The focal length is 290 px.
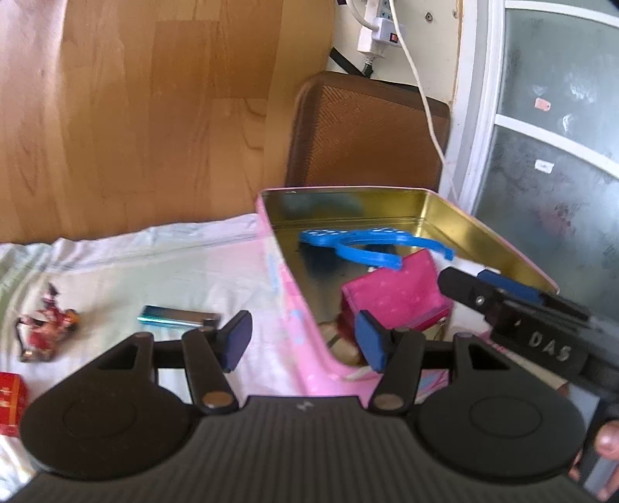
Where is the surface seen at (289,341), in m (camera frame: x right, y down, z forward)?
(-0.011, 0.083, 0.251)

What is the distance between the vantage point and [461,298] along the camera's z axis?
0.500 feet

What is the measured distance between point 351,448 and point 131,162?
0.443 metres

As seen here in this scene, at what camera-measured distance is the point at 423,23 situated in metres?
0.410

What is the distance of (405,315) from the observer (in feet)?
0.787

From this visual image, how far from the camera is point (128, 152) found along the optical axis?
0.350 metres

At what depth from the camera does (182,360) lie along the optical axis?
88mm

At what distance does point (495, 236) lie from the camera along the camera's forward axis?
0.345 metres

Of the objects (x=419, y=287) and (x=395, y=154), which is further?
(x=395, y=154)

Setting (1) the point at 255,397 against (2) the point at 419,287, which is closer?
(1) the point at 255,397

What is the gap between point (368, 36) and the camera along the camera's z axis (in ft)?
1.195

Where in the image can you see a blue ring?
(371, 248)

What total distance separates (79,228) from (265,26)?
0.427m

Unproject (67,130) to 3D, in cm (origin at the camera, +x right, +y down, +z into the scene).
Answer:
(-33.6, -17.1, 28.5)

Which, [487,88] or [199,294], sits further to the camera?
[487,88]

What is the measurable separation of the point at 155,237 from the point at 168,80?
226 mm

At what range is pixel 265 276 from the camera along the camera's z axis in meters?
0.341

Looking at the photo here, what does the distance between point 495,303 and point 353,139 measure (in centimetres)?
40.2
